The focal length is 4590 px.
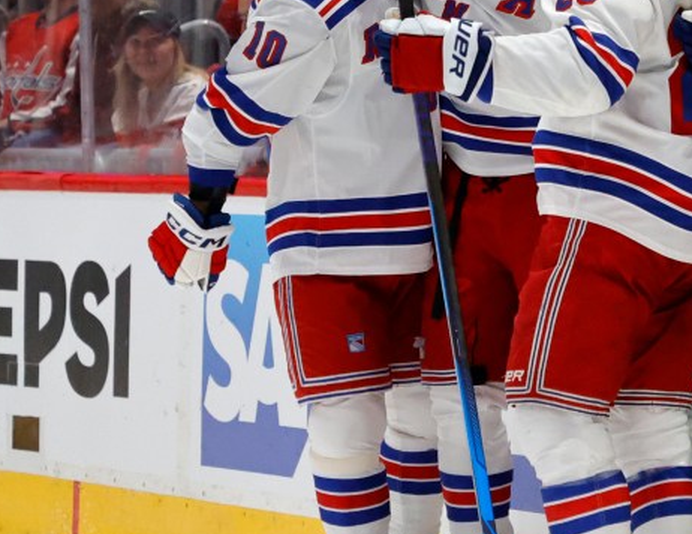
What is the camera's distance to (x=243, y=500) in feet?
32.3

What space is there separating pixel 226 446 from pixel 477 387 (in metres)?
1.92

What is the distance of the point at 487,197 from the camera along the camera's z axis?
8027 millimetres

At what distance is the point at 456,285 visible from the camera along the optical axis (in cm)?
771

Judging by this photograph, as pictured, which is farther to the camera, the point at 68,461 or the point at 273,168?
the point at 68,461

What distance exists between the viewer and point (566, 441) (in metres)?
7.15

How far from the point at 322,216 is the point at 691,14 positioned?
1.19 m

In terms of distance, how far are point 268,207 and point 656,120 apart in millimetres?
1192

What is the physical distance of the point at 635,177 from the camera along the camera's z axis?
7.23 meters

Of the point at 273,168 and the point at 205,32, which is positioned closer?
the point at 273,168

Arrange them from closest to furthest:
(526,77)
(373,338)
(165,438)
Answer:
(526,77), (373,338), (165,438)

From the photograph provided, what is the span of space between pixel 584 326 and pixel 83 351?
3.73 m

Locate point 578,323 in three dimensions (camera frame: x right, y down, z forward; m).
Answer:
(0.36, 0.09, 7.18)

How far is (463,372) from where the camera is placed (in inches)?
298

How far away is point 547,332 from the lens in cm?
720

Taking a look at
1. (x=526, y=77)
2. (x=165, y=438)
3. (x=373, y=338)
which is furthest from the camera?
(x=165, y=438)

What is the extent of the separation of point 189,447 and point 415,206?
219 centimetres

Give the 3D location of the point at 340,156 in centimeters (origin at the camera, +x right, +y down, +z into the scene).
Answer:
(-1, -19, 809)

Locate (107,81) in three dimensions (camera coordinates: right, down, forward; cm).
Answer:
(-60, -46, 1148)

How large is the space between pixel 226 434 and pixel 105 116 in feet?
5.59

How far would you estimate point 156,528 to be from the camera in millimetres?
10316

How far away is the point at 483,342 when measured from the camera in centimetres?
808
